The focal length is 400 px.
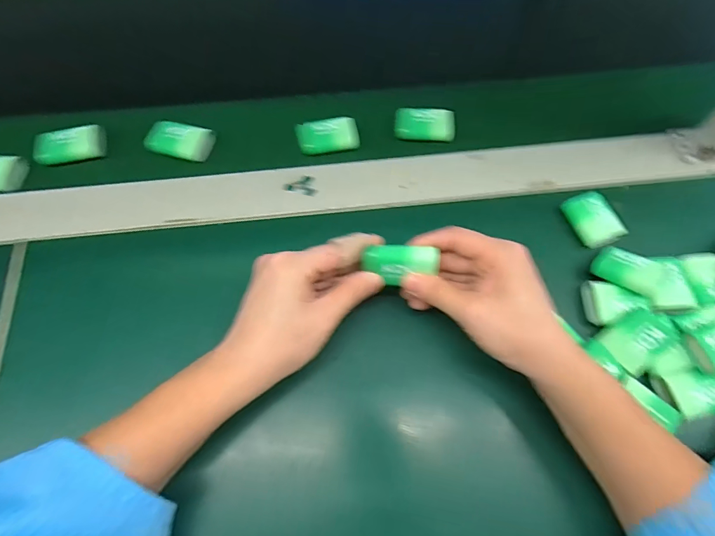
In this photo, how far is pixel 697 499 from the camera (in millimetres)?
221

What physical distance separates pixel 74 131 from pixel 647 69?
1.809ft

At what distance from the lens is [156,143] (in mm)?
380

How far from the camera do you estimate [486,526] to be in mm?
284

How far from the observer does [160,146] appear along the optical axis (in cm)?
38.0

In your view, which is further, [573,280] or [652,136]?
[652,136]

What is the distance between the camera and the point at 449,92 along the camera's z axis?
498 millimetres

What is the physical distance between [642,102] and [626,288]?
0.214 metres

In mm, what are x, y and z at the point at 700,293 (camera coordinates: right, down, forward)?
(276, 21, 321)

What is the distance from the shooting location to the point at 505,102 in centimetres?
47.9

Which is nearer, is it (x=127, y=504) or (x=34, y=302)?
(x=127, y=504)

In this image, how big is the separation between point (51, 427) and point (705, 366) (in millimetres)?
513

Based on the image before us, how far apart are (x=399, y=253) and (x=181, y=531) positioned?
0.237 meters

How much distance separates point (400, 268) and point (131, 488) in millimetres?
208

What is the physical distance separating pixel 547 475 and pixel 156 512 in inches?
10.05

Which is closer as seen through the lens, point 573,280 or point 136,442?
point 136,442

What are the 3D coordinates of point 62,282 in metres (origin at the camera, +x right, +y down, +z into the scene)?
(-0.251, 0.012, 0.339)

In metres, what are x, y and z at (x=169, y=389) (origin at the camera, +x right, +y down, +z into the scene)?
(-0.114, 0.073, 0.241)

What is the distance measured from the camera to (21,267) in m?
0.339

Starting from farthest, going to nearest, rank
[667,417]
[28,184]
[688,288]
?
[28,184]
[688,288]
[667,417]

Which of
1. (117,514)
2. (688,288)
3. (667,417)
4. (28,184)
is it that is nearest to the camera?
(117,514)

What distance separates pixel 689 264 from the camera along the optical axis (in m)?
0.335

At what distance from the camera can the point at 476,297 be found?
25.9cm
